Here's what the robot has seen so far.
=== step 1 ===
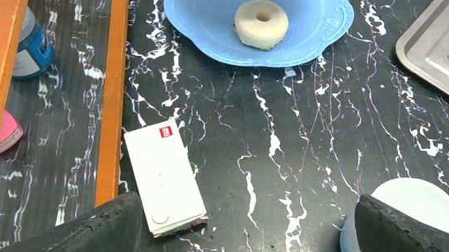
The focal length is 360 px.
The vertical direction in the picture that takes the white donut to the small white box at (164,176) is down.
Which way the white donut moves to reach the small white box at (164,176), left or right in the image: left.
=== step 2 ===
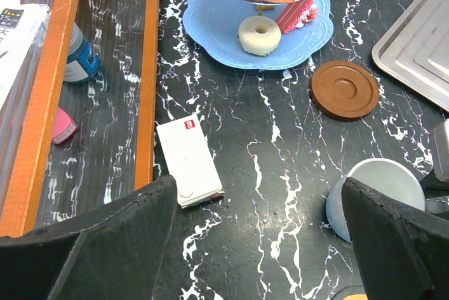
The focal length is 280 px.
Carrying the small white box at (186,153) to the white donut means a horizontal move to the right in the frame.
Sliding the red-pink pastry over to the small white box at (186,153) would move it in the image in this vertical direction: down.
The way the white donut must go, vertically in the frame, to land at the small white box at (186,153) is down.
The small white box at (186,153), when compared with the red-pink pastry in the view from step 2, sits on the left.
